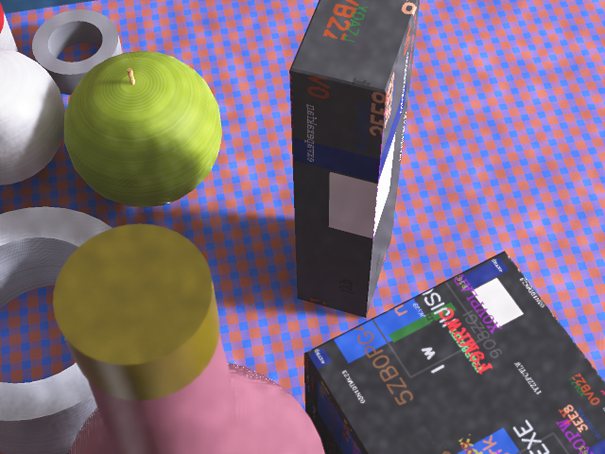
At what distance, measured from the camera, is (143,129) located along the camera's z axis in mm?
503

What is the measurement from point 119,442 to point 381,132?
19.7cm

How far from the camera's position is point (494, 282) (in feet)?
1.064

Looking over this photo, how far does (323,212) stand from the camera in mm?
452

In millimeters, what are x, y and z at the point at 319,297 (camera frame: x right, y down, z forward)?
(9, 36, 521)

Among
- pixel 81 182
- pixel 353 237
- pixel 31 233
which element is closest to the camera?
pixel 353 237

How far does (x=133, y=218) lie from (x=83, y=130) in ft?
0.219

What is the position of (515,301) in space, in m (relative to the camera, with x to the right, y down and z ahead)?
(0.067, 0.023, 0.321)

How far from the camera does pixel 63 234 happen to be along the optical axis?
49.7 cm

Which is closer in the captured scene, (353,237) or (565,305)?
(353,237)

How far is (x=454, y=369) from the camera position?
1.013ft

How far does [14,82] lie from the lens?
521 millimetres

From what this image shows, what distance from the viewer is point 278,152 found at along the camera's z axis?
58.0 centimetres

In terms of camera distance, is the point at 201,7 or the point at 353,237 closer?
the point at 353,237

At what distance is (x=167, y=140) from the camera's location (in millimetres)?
506

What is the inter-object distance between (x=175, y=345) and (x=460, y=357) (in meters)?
0.144

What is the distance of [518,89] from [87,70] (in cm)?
25.1
